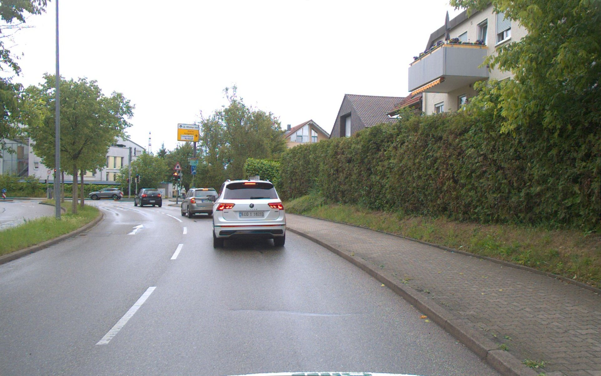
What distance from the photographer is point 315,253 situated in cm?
1156

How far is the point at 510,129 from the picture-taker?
10.0 metres

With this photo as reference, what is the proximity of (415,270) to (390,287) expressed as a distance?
35.6 inches

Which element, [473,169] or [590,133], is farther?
[473,169]

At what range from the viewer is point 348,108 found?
1983 inches

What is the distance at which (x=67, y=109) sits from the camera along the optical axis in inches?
820

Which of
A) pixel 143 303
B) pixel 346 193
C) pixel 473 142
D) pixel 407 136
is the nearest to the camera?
pixel 143 303

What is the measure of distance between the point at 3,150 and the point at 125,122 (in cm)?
1114

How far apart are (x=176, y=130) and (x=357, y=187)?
97.4 ft

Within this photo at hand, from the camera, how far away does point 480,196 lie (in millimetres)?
11042

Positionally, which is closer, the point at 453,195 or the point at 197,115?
the point at 453,195

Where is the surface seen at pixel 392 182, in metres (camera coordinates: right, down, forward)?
(2.76, -0.06, 15.96)

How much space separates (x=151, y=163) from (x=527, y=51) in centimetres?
7317

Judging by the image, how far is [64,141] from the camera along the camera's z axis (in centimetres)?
2199

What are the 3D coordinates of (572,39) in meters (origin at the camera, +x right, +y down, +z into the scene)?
(3.78, -1.95, 7.14)

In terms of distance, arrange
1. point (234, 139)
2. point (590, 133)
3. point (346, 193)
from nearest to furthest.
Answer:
point (590, 133) → point (346, 193) → point (234, 139)

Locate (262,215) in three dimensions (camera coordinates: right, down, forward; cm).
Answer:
(-101, 67, 1190)

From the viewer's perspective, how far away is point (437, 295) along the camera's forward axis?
664cm

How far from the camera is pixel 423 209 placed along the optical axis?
1410cm

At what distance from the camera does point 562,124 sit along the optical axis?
8137mm

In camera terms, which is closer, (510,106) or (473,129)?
(510,106)

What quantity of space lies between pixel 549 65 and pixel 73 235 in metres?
14.3

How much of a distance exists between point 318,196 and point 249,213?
1348 cm
